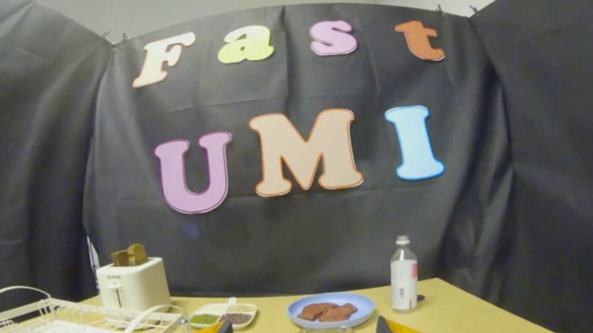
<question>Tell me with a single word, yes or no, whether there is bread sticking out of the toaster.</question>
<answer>Yes</answer>
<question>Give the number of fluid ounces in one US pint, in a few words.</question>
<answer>16 fluid ounces</answer>
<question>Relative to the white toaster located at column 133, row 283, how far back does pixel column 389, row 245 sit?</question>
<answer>37.8 centimeters</answer>
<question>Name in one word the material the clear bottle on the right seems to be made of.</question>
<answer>Plastic</answer>
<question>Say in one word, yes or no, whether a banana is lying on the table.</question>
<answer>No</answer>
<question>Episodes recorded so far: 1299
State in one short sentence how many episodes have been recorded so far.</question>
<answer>So far, 1299 episodes have been recorded.</answer>
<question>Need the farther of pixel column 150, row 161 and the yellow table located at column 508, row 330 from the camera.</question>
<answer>pixel column 150, row 161</answer>
